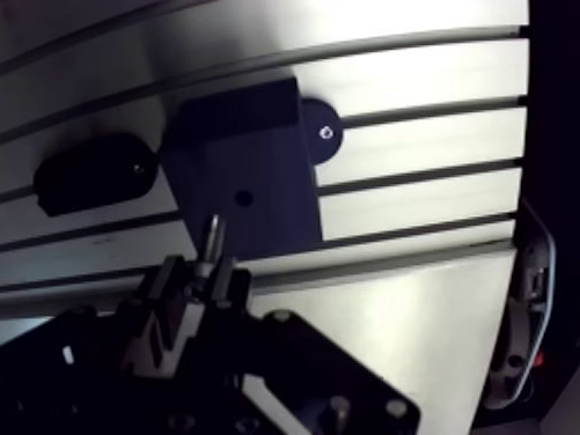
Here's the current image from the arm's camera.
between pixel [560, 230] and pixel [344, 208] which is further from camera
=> Pixel [560, 230].
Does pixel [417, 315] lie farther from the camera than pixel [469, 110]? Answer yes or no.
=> Yes
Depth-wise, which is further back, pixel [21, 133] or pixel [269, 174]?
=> Pixel [21, 133] is further.
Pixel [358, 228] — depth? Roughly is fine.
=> 336 mm from the camera.
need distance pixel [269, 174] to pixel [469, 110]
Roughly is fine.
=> Roughly 151 mm.
